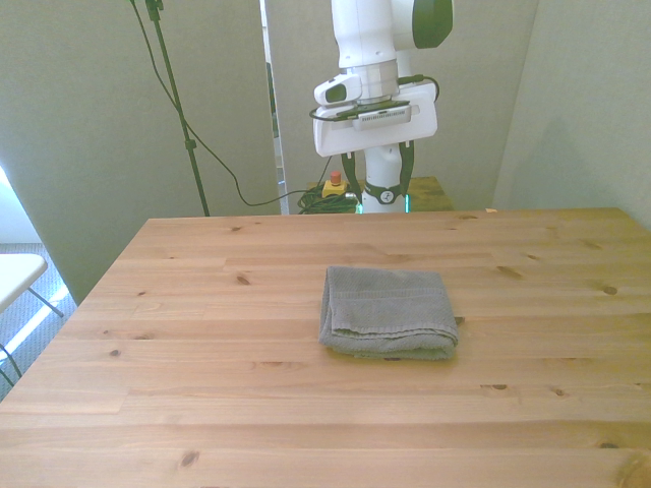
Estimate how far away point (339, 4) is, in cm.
53.8
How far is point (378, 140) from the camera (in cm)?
63.3
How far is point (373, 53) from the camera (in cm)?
55.3
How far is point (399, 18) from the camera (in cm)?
59.4
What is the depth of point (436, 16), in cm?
58.1
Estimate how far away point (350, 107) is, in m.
0.596
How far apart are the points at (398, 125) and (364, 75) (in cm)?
10.0
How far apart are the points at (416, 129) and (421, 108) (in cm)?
3.3
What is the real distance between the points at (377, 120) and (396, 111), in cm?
3.2
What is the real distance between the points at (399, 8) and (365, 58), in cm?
10.9
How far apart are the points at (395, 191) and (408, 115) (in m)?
0.127
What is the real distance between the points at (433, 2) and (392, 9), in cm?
7.4
